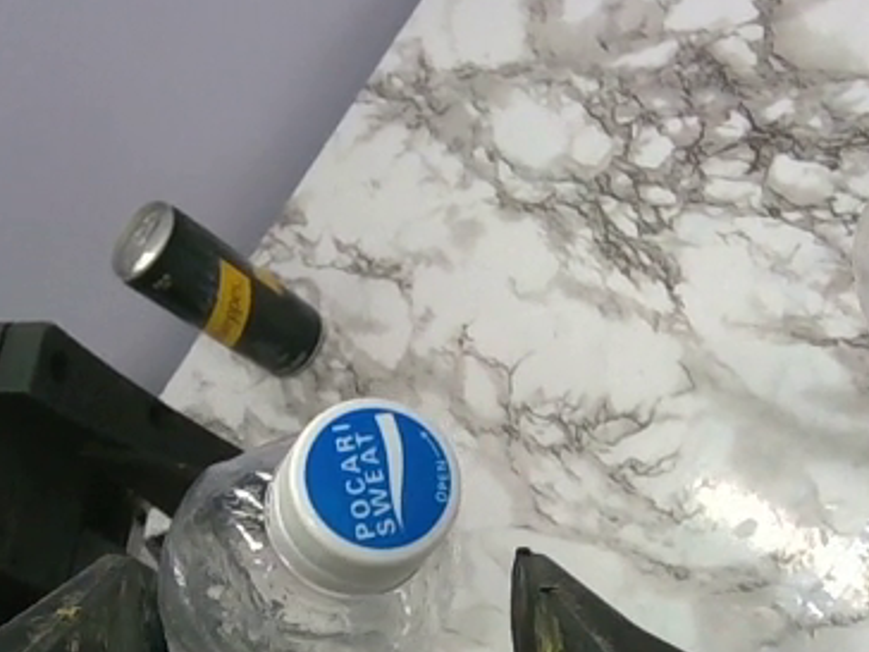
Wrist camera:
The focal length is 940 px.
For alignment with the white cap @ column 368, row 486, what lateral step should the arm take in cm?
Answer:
0.7 centimeters right.
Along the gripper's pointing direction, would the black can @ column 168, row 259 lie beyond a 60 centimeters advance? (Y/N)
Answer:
N.
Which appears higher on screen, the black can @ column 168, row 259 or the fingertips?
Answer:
The black can @ column 168, row 259.
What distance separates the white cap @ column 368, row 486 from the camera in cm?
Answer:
15.2 centimeters.
